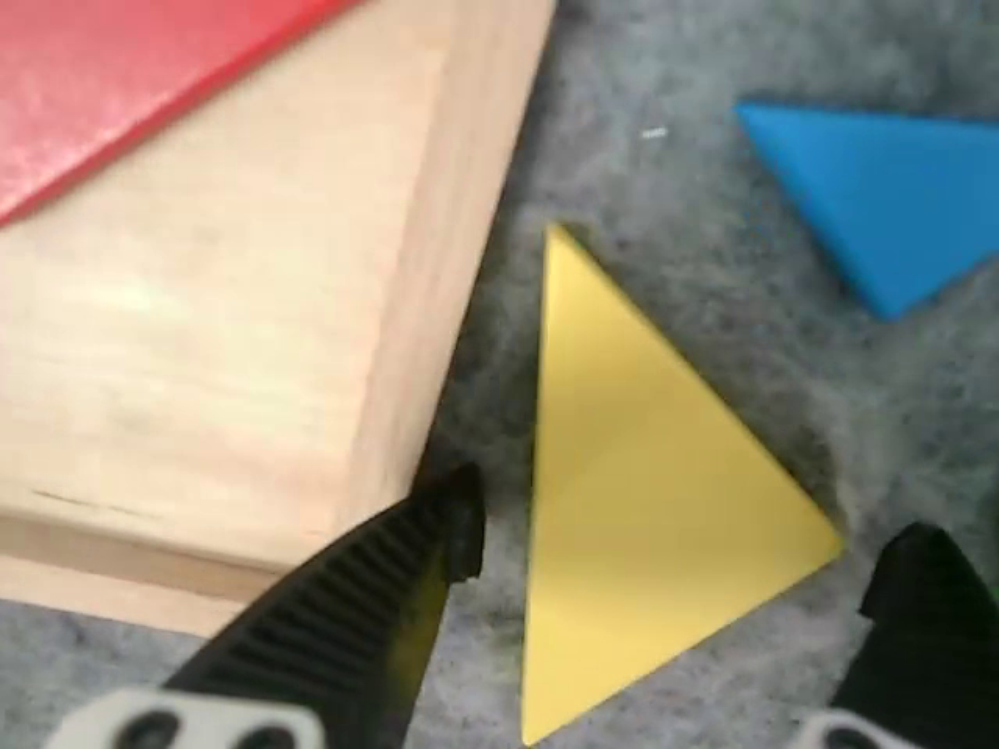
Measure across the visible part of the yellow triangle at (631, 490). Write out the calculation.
Real size ≈ 4.2 cm
Edge pixels: (532, 485), (811, 499)
Apparent size = √((811 - 532)² + (499 - 485)²) = 279 px
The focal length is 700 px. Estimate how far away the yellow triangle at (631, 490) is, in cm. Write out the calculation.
Depth = focal length · real size / apparent size = 700 · 4.2 / 279 = 10.5 cm
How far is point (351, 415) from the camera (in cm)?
10.7
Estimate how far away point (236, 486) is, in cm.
11.5
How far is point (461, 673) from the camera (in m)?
0.135
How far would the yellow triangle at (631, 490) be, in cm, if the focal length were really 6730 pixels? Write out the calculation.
Depth = focal length · real size / apparent size = 6730 · 4.2 / 279 = 101.3 cm
